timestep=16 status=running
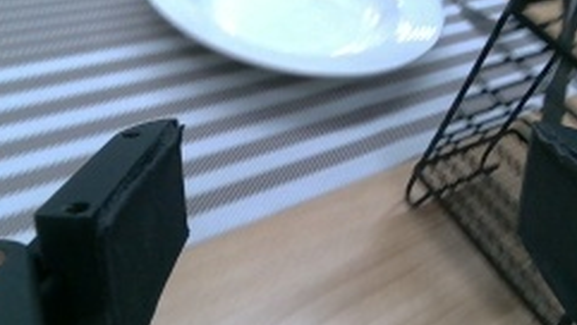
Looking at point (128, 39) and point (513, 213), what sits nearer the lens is point (513, 213).
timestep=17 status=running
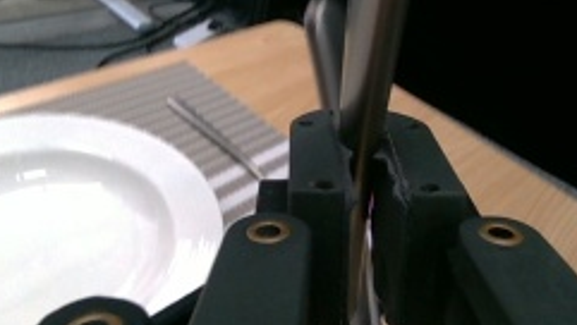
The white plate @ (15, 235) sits 330 mm from the camera.
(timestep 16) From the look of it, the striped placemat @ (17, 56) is 309 mm from the camera.
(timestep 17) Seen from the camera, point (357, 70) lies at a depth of 89 mm.
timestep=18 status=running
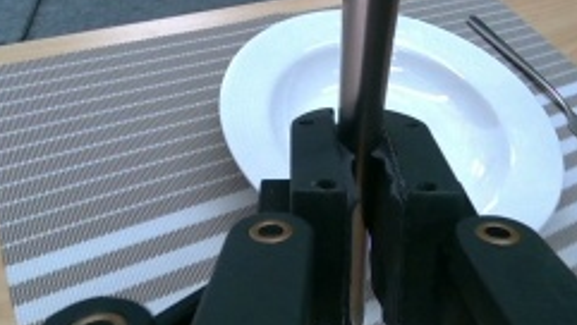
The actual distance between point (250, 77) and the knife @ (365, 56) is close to 238 mm.
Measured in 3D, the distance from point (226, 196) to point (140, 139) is 66 mm.
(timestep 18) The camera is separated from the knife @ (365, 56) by 88 mm.
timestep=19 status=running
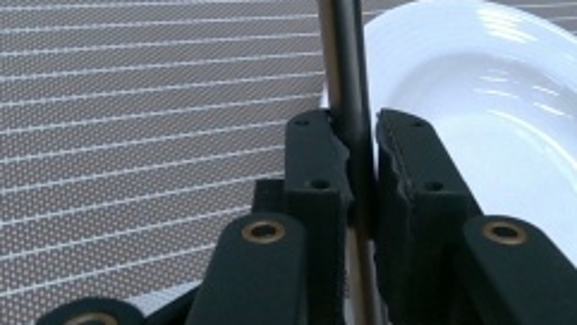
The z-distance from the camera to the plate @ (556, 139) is 268 mm.
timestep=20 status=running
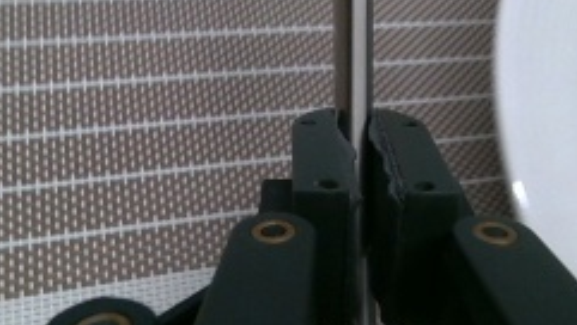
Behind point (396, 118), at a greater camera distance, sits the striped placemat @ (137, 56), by 33 mm.
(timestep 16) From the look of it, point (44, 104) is 288 mm from the camera.
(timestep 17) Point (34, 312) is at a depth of 295 mm.
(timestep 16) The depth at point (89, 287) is 75 mm.
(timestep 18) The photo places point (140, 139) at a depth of 320 mm.
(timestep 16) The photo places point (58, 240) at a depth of 73 mm.
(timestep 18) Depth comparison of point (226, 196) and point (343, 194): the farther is point (226, 196).
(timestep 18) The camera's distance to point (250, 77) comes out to 321 mm.
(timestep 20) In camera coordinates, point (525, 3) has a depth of 121 mm.
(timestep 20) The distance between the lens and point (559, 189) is 109 mm.
